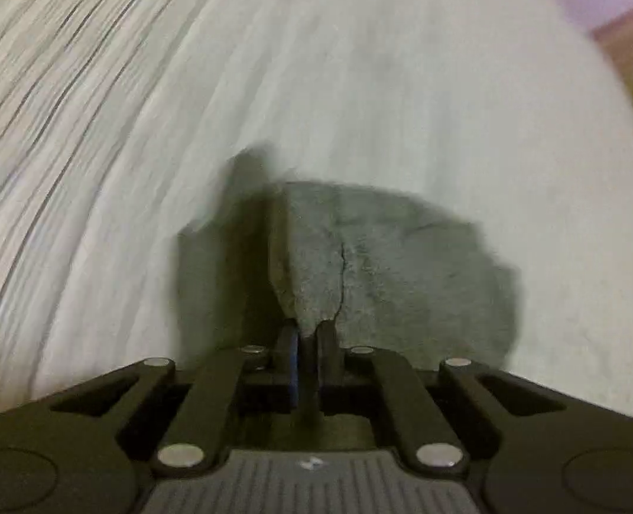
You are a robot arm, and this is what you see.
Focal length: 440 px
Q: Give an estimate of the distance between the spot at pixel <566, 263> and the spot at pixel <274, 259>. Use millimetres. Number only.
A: 357
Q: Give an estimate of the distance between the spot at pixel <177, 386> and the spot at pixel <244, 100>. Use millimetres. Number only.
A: 170
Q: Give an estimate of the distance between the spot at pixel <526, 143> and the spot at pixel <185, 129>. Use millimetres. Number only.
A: 375
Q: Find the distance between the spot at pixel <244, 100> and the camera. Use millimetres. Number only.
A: 219
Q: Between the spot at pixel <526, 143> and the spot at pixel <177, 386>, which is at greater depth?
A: spot at pixel <526, 143>
